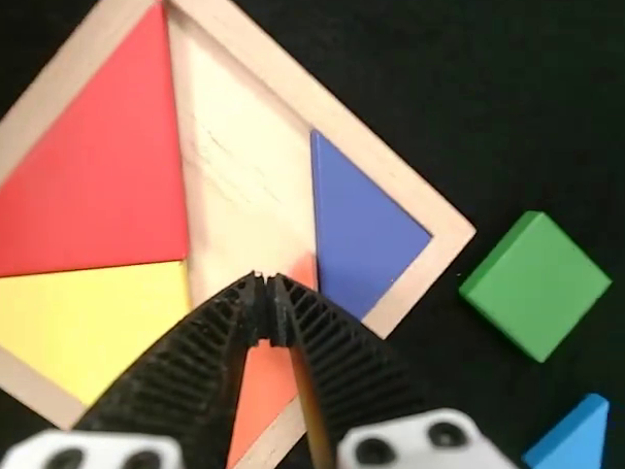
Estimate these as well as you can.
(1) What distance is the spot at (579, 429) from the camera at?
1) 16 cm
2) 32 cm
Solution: 1)
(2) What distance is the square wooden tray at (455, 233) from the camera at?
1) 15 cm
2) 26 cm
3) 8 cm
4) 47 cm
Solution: 1)
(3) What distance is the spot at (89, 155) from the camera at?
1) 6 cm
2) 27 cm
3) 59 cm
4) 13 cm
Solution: 4)
